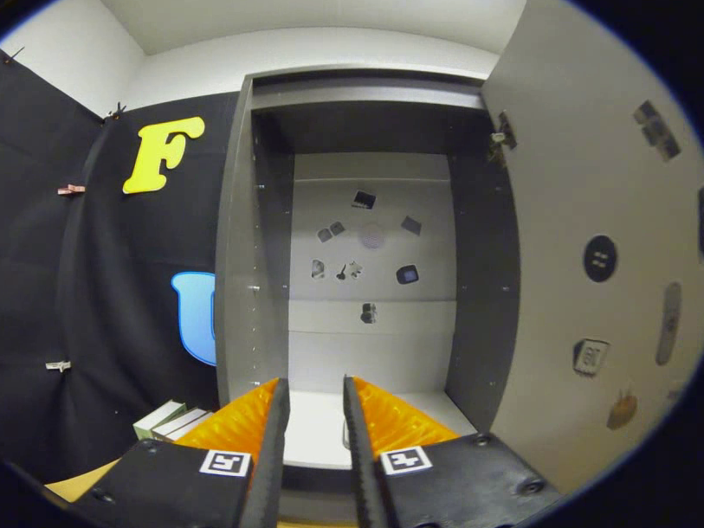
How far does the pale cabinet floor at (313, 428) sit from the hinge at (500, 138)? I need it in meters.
0.592
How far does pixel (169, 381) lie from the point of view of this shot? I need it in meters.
0.693
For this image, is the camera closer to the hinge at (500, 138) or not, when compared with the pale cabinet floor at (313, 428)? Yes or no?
yes
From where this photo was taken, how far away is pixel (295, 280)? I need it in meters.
0.594
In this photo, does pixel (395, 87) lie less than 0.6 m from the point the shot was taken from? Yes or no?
yes
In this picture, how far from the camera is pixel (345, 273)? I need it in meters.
0.597
